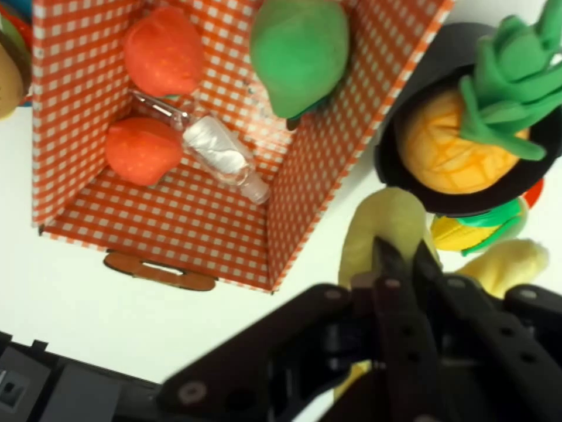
> Kindly provide the distance between the duck at (x=384, y=220) and the basket at (x=208, y=235). I need it in cm. A rough figure will do.
Around 22 cm, point to point.
> Please report the distance between the lens and the duck at (x=384, y=220). I need it in cm. A rough figure will do.
17 cm or so.
> In this picture, how far from the camera is the basket at (x=208, y=235) in cm? A rough figure will do.
That's 37 cm.
> Judging from the image, how far is the surface at (x=136, y=187) from the surface at (x=45, y=381) in cm? A rough figure will do.
Somewhere around 217 cm.
